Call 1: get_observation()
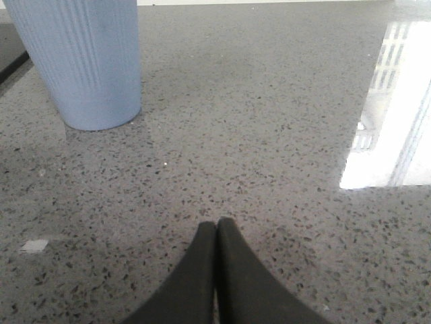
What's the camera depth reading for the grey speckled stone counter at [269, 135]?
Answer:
22.7 cm
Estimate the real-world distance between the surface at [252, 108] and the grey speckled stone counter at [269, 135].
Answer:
3.8 cm
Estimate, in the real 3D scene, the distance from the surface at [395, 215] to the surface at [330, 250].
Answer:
4.4 cm
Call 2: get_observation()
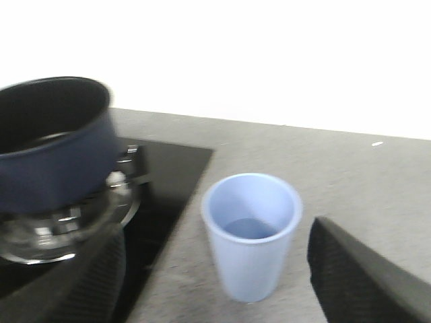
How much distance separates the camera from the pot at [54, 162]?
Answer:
31.6 cm
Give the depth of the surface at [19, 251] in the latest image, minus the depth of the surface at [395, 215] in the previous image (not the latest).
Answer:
20.4 cm
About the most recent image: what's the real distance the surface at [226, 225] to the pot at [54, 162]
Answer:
17.6 cm
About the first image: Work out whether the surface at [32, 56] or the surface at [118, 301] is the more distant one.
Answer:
the surface at [32, 56]
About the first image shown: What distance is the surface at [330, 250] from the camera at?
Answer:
15.4 cm
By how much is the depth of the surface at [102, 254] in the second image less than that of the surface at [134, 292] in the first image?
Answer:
4.3 cm
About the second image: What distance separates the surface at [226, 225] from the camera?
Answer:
32.9 cm
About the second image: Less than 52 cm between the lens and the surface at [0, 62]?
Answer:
no
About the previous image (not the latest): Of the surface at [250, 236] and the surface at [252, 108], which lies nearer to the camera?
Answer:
the surface at [250, 236]
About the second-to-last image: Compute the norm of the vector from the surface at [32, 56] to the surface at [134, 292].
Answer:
15.4 cm
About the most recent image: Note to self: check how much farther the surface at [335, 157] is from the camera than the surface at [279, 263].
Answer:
21.2 cm
